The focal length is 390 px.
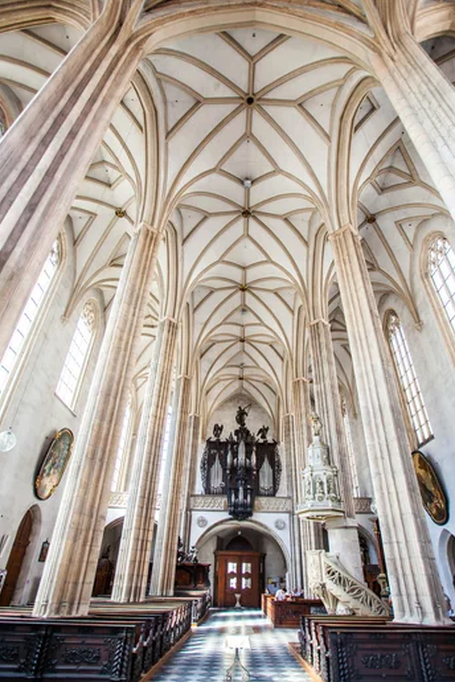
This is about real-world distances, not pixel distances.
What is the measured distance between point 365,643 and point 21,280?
6143 mm

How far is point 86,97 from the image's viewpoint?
6095 millimetres

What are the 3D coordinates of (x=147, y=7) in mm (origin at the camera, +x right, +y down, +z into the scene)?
(-1707, -7171, 8448)

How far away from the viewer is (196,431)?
22.7 meters

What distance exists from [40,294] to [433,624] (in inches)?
531

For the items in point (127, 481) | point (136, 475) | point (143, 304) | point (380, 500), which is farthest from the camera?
point (127, 481)

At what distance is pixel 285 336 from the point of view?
20503 millimetres

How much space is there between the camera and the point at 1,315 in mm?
4093

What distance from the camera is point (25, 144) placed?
4991 mm

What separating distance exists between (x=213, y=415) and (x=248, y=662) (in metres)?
21.2

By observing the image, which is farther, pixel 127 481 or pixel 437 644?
pixel 127 481

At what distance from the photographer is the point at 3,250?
426 cm

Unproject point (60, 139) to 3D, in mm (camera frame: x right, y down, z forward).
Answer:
(-2278, -2753, 5389)

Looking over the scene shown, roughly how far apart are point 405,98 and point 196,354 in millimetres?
15481

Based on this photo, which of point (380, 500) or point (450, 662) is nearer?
point (450, 662)

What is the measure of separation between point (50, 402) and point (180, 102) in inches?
428

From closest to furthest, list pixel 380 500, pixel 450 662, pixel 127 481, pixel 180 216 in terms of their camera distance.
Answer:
1. pixel 450 662
2. pixel 380 500
3. pixel 180 216
4. pixel 127 481

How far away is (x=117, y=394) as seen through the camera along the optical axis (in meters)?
7.80

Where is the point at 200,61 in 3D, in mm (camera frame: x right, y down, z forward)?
(-729, -7661, 10703)

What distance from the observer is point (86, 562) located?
6.30m

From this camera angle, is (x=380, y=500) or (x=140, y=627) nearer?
(x=140, y=627)

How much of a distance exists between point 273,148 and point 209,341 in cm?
1246

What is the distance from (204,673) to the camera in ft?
20.7
